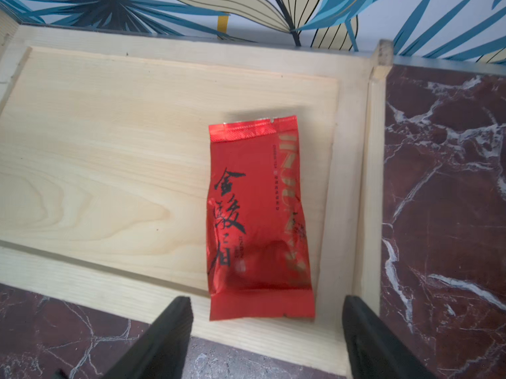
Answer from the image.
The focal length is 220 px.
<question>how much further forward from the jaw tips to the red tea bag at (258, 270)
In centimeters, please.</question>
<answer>Approximately 2.0 centimeters.</answer>
